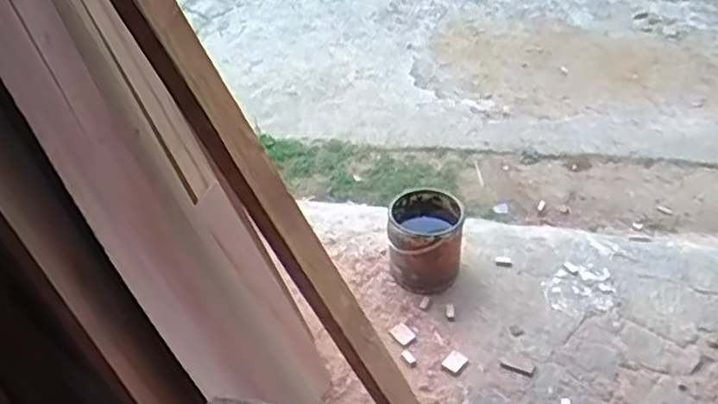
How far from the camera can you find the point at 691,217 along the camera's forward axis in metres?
1.974

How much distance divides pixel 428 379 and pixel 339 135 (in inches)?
43.17

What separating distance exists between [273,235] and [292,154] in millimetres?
1242

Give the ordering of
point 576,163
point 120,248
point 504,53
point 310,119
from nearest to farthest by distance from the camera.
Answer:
point 120,248
point 576,163
point 310,119
point 504,53

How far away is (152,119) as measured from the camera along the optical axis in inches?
40.94

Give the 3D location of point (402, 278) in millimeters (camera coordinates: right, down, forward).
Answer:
(105, 184, 1656)

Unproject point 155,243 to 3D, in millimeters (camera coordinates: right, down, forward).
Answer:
(-274, 56, 925)

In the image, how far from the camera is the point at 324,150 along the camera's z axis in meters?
2.284

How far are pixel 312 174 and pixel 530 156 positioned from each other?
70.1 centimetres

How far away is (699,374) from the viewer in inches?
57.18

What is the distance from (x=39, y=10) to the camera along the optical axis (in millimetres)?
751

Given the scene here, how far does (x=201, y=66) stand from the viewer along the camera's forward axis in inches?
35.90

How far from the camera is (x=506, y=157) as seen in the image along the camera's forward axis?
7.217 ft

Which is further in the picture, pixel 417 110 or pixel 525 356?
pixel 417 110

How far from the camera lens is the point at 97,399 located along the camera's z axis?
103.9cm

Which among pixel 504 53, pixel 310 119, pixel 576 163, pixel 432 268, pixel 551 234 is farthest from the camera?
pixel 504 53

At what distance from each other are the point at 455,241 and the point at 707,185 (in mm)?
950

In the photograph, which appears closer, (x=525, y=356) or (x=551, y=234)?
(x=525, y=356)

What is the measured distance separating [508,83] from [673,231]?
955 millimetres

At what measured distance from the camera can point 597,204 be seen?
2.026 meters

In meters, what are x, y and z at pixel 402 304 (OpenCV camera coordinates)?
(0.103, 0.242, 1.625)

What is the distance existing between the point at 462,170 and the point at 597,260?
578 millimetres

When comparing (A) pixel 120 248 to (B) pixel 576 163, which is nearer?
(A) pixel 120 248
